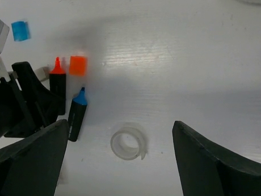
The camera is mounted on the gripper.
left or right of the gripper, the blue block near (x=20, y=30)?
Left
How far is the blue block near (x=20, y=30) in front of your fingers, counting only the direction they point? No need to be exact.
~26 centimeters
